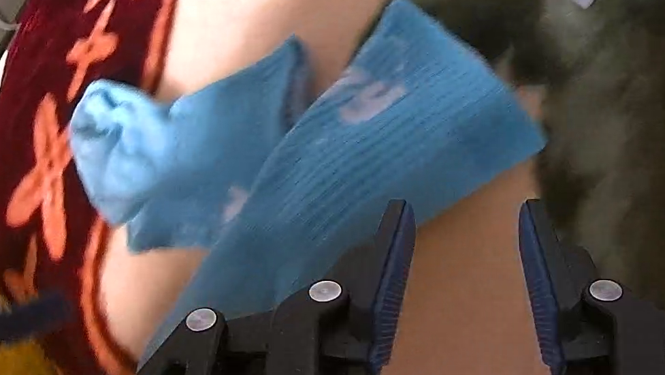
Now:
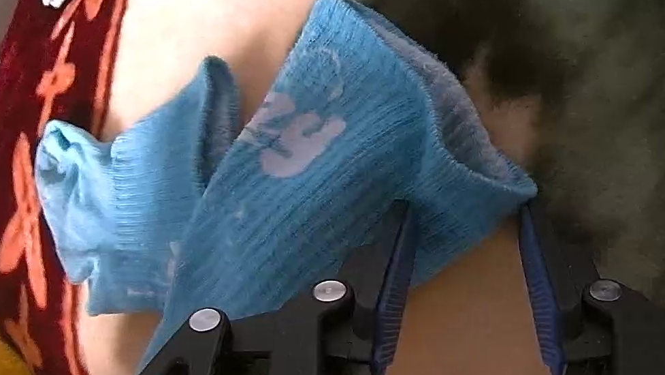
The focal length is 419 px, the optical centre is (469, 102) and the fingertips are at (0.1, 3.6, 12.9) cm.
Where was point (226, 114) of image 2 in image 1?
[300, 82]
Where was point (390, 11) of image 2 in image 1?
[444, 19]
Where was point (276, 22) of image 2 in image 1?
[342, 18]
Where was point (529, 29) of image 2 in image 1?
[542, 40]
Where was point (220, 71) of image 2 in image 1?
[298, 49]
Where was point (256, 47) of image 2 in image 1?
[325, 35]
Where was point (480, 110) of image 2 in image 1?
[510, 92]
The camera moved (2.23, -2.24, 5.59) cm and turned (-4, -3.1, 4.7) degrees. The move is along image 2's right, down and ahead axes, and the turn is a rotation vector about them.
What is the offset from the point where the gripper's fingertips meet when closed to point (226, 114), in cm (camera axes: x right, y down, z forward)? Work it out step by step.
In image 1: (300, 82)
Lens distortion: too large to triangulate
Depth ≈ 14.4 cm
Right of the camera ≈ -9.5 cm
Down from the camera ≈ 0.4 cm
Offset = (right, down, depth) − fingertips = (-9.5, 0.4, 14.4) − (0.1, 3.6, 12.9) = (-9.6, -3.2, 1.5) cm
Between the fingers? no
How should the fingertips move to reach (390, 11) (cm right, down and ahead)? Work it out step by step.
In image 1: (444, 19)
Lens distortion: small
Corrected for the turn = (444, 19) rotated by (4, 3.1, -4.7) degrees = (458, -10)
Shift in x = 458 − 390 = 68 px
Pixels from centre = 458 − 469 = -11 px
Depth = (focal length × move right − pixels from centre × move ahead) ÷ shift = (419 × 2.23 − (-11) × 5.59) ÷ 68 = (934.37 − (-61.49)) ÷ 68 = 995.86 ÷ 68 = 14.6 cm
Right of the camera = (x − centre x) × depth ÷ focal length = (390 − 469) × 14.6 ÷ 419 = -2.8 cm
Down from the camera = (y − centre y) × depth ÷ focal length = (11 − 102) × 14.6 ÷ 419 = -3.2 cm
Offset = (right, down, depth) − fingertips = (-2.8, -3.2, 14.6) − (0.1, 3.6, 12.9) = (-2.9, -6.8, 1.7) cm
Between the fingers? no
